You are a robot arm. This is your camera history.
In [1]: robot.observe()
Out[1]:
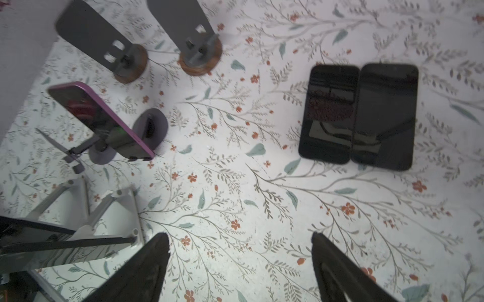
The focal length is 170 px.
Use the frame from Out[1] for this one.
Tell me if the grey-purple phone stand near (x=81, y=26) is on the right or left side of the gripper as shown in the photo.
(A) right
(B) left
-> (B) left
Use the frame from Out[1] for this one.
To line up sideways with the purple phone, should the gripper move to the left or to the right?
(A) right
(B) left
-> (B) left
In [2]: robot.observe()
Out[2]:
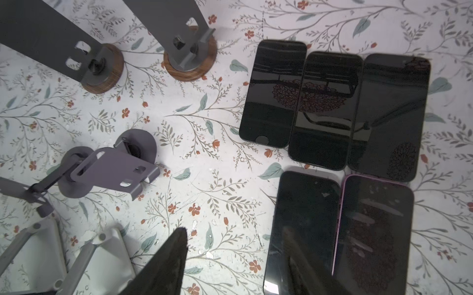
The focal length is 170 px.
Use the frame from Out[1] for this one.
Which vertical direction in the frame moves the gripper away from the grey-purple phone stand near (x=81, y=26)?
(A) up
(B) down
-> (B) down
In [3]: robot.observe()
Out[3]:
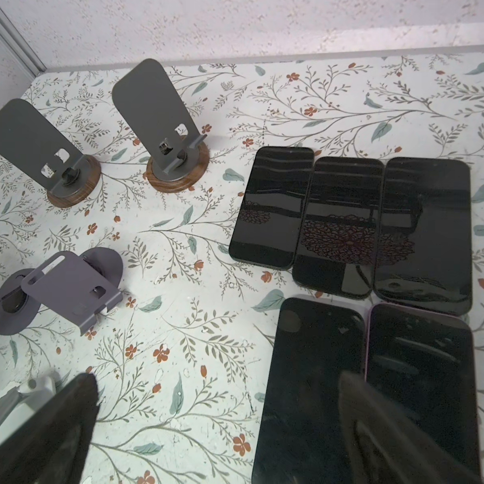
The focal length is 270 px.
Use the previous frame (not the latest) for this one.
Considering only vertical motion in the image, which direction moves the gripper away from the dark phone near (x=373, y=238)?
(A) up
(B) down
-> (A) up
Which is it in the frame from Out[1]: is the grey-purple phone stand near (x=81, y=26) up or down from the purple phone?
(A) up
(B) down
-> (A) up
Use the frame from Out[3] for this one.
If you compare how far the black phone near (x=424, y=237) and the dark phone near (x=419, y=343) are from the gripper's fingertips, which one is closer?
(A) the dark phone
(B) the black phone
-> (A) the dark phone
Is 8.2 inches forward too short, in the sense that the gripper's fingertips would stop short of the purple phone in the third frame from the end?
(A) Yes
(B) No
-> (B) No
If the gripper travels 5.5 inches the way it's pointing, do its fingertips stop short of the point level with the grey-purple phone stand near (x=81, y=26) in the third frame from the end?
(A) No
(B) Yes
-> (B) Yes
